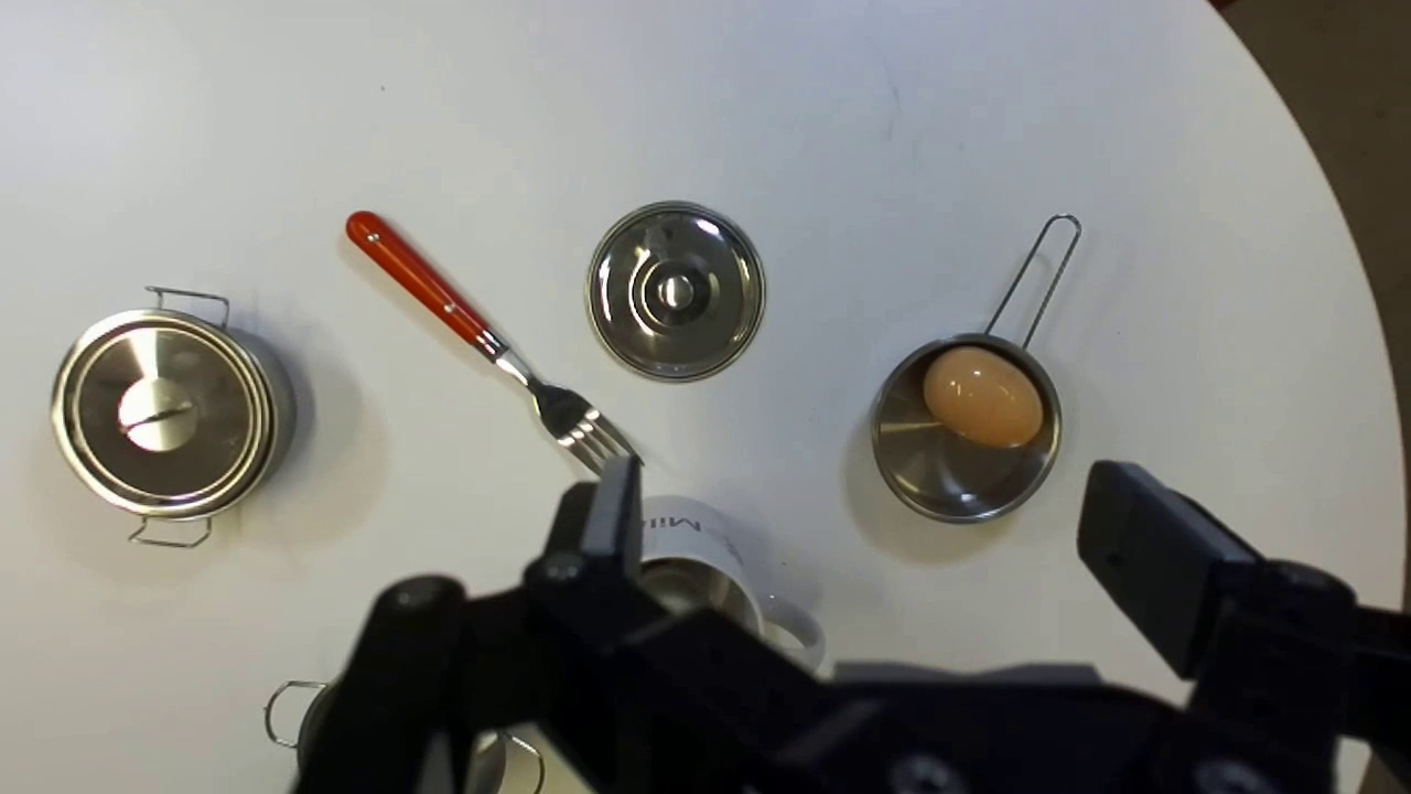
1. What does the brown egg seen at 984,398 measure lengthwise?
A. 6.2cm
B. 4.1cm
A
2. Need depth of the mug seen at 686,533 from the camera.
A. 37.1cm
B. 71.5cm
A
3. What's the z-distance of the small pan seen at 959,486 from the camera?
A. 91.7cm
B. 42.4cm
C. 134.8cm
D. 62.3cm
B
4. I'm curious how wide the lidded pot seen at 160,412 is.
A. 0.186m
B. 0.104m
B
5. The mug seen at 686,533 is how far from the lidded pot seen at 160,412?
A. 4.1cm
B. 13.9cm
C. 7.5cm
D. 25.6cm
D
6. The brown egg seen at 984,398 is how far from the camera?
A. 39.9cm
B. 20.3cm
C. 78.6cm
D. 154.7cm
A
